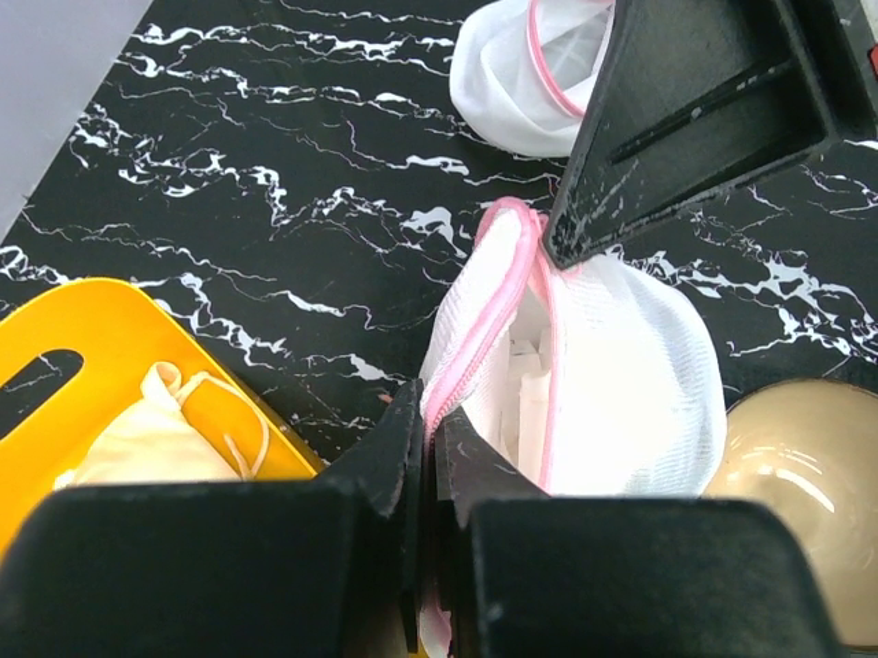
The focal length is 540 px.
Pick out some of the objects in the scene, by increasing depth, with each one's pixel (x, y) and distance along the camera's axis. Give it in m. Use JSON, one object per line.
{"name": "beige bowl", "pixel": [807, 451], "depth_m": 0.307}
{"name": "yellow plastic basket", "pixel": [117, 331], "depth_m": 0.325}
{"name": "cream drawstring pouch", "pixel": [151, 442], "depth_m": 0.331}

